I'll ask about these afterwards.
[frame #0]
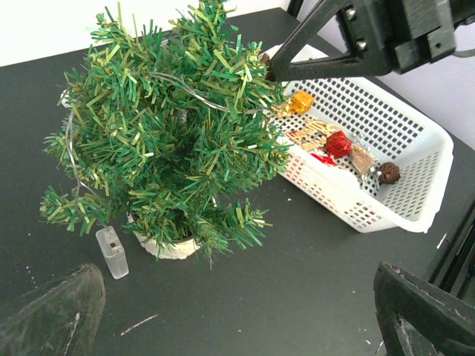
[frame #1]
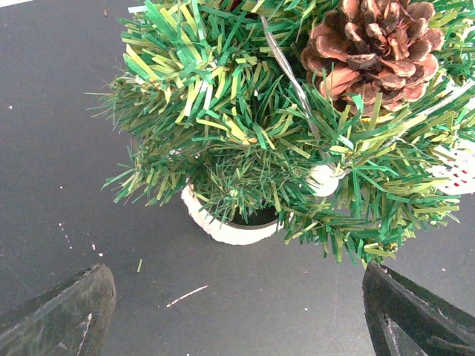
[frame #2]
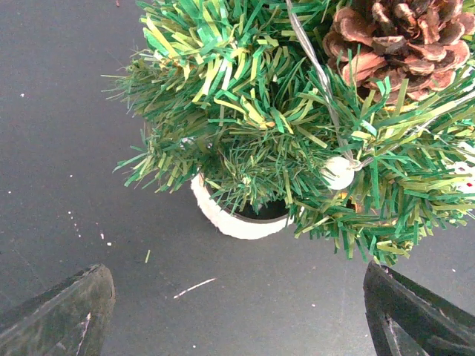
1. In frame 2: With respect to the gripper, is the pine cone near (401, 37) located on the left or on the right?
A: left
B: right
B
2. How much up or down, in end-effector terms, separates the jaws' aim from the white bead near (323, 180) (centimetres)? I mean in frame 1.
Up by 1.3 centimetres
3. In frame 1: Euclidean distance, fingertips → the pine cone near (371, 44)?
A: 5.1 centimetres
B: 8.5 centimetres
B
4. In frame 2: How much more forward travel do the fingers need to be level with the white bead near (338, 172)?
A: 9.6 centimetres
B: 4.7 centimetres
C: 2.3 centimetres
B
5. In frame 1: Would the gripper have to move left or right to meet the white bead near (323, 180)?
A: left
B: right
B
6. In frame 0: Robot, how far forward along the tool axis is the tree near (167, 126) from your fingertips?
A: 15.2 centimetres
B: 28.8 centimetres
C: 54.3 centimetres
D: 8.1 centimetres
A
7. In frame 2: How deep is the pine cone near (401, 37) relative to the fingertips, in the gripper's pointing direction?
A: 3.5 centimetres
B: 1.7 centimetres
B
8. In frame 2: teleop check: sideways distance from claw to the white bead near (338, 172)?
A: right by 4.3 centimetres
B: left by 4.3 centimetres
A
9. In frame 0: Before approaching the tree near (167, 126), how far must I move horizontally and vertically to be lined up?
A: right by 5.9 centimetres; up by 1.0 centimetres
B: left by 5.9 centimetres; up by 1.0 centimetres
B
